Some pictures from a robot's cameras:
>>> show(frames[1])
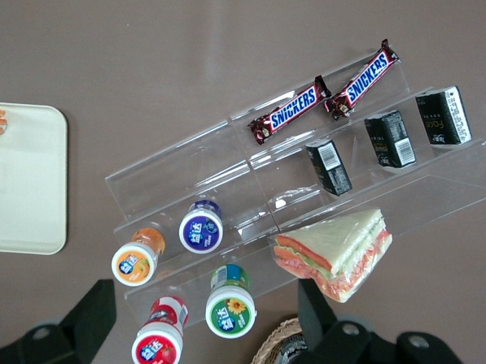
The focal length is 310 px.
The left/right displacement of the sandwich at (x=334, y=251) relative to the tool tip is 11.9 centimetres right.
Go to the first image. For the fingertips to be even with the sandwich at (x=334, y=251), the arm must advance 16.7 centimetres.
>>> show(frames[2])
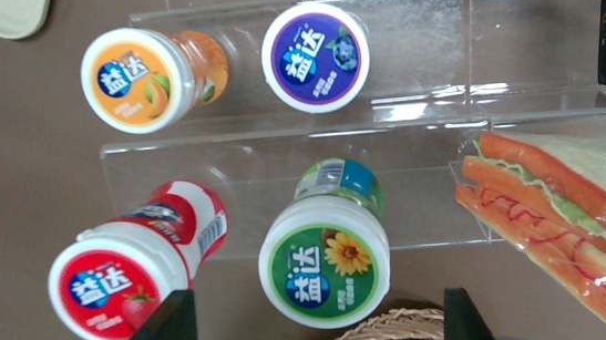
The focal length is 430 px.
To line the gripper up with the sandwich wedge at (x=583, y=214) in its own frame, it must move 2.3 centimetres up.
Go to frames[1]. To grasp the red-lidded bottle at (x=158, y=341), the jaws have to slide left.
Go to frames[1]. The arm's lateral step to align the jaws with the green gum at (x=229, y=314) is 0.9 centimetres right.
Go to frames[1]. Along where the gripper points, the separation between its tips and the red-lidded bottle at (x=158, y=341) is 17.2 centimetres.
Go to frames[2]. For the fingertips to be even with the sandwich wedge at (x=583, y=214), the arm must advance 2.1 centimetres.
